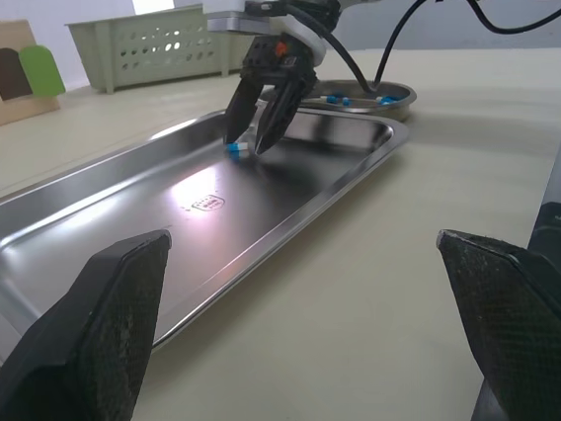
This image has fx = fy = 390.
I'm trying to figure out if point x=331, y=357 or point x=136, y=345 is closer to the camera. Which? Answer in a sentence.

The closer one is point x=136, y=345.

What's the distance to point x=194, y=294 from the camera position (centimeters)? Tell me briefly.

Looks like 17.2 centimetres.

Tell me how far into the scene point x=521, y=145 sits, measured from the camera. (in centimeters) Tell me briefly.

Looks like 31.0 centimetres.

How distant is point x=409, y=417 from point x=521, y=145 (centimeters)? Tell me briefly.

Best guess: 26.3 centimetres.

